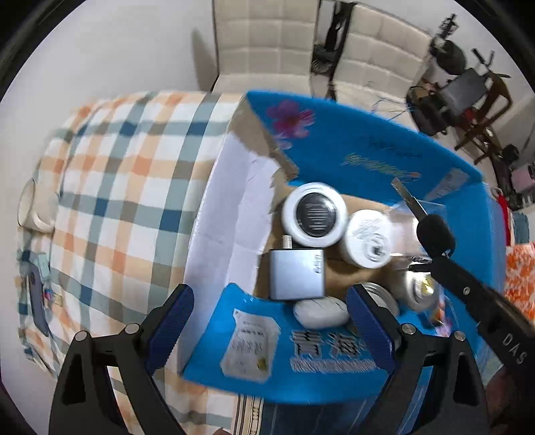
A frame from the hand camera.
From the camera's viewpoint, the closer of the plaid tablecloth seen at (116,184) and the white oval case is the white oval case.
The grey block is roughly 5.7 cm across.
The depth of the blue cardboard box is 20.2 cm.
